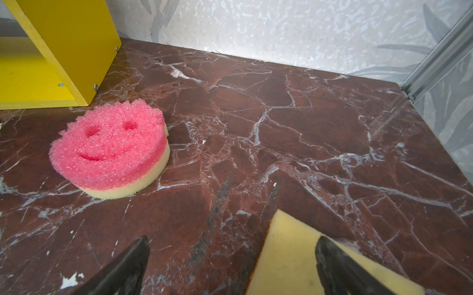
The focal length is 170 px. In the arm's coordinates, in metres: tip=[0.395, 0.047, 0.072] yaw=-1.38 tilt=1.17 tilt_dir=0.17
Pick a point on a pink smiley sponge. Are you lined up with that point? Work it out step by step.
Pink smiley sponge: at (110, 151)
Going straight down, the gripper lands at: (224, 262)
Gap right in the picture ≈ -0.112 m
Gap up in the picture ≈ 0.080 m
Picture right, in the arm's axes = (cos(yaw), sin(yaw)) = (cos(-1.38), sin(-1.38)) = (0.190, -0.982)
Picture up, in the arm's axes = (-sin(yaw), cos(yaw)) = (0.982, 0.190)
Move = gap right × picture right + gap up × picture up = -0.112 × (0.190, -0.982) + 0.080 × (0.982, 0.190) = (0.057, 0.125) m
Target = tip + move = (0.395, 0.047) + (0.057, 0.125) = (0.452, 0.172) m
Distance to move = √(0.057² + 0.125²) = 0.137 m
Lined up (within 0.02 m)? 0.137 ≥ 0.02, so no
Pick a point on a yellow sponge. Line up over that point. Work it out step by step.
Yellow sponge: at (284, 273)
Going straight down, the gripper lands at: (224, 262)
Gap right in the picture ≈ 0.045 m
Gap up in the picture ≈ -0.010 m
Picture right, in the arm's axes = (cos(yaw), sin(yaw)) = (cos(-1.38), sin(-1.38)) = (0.190, -0.982)
Picture up, in the arm's axes = (-sin(yaw), cos(yaw)) = (0.982, 0.190)
Move = gap right × picture right + gap up × picture up = 0.045 × (0.190, -0.982) + (-0.010) × (0.982, 0.190) = (-0.001, -0.046) m
Target = tip + move = (0.395, 0.047) + (-0.001, -0.046) = (0.394, 0.001) m
Distance to move = √((-0.001)² + (-0.046)²) = 0.046 m
Lined up before moving (within 0.02 m)? 0.046 ≥ 0.02, so no
